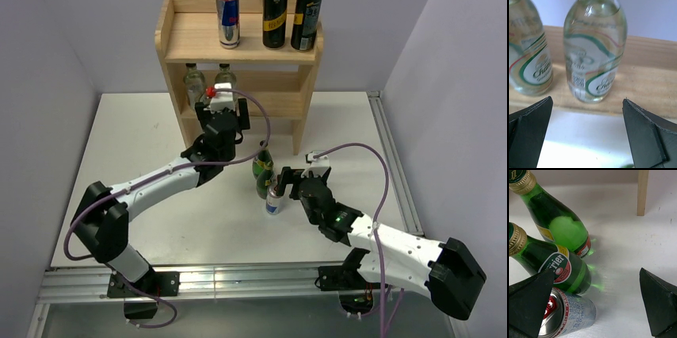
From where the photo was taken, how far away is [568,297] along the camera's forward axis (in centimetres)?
16.4

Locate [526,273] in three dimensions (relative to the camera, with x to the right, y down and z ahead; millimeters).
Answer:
(-142, 42, 328)

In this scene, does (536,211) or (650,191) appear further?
(650,191)

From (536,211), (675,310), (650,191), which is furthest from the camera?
(650,191)

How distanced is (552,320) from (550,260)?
0.06 m

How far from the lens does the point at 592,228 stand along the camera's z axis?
0.33 m

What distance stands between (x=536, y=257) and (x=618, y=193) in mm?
266

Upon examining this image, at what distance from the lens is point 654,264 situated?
26.7cm

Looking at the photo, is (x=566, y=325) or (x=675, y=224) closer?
(x=566, y=325)

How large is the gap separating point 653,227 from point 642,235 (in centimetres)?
2.7

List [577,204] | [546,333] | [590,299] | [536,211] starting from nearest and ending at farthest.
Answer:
[546,333] < [536,211] < [590,299] < [577,204]

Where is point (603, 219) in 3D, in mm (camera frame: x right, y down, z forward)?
(25, -75, 329)

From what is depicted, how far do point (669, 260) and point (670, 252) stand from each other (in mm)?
17

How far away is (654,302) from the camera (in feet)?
0.34

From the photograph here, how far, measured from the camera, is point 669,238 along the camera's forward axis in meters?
0.28

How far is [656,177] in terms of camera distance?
336 mm

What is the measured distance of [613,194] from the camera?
348 mm

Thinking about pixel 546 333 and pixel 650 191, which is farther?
pixel 650 191

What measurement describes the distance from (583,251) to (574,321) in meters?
0.14

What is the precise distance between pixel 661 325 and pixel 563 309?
0.09 metres

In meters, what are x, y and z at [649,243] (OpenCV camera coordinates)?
(0.109, -0.021, 0.284)

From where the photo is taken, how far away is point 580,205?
360mm

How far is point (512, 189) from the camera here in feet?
0.51
